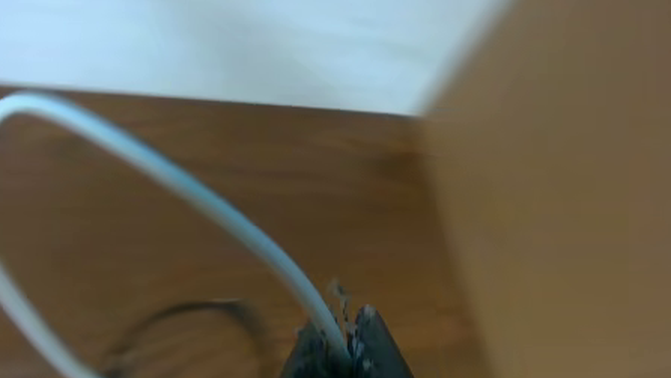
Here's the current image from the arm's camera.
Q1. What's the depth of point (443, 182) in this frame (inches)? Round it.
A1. Its depth is about 26 inches.

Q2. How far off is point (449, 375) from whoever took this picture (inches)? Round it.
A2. Depth: 22 inches.

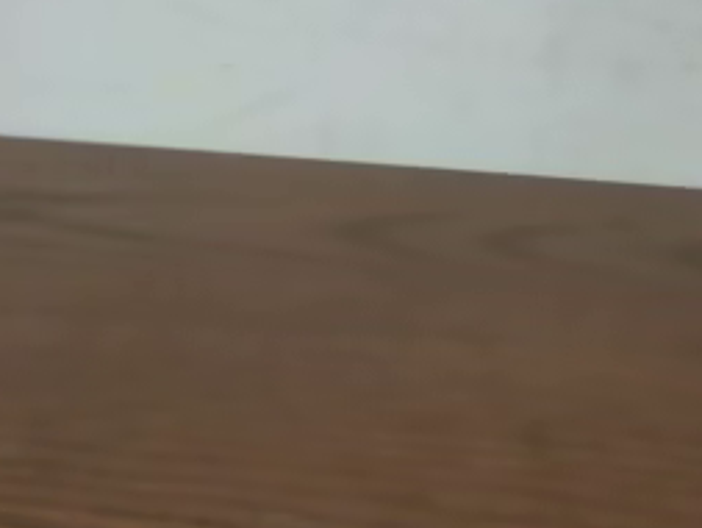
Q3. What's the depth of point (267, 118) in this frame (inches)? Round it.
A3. Its depth is about 24 inches.

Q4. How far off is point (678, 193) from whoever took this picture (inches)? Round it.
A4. Depth: 24 inches.

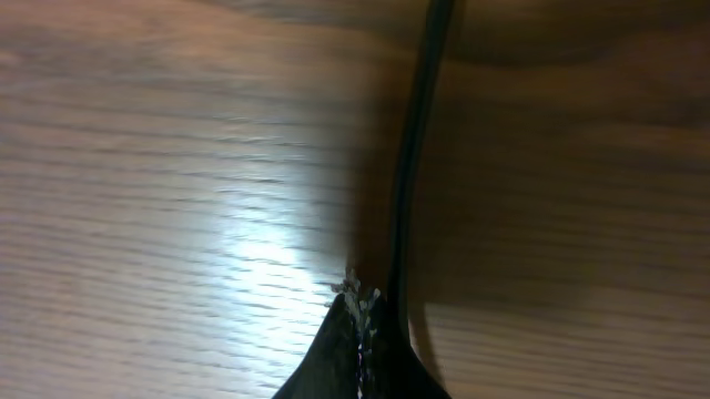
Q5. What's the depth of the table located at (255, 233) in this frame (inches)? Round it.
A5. Its depth is about 4 inches.

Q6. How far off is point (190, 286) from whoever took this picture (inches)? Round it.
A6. Depth: 4 inches.

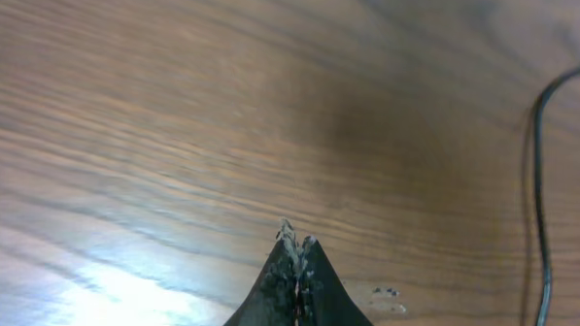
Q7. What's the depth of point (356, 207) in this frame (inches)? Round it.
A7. Its depth is about 9 inches.

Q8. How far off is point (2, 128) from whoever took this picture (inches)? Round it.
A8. Depth: 8 inches.

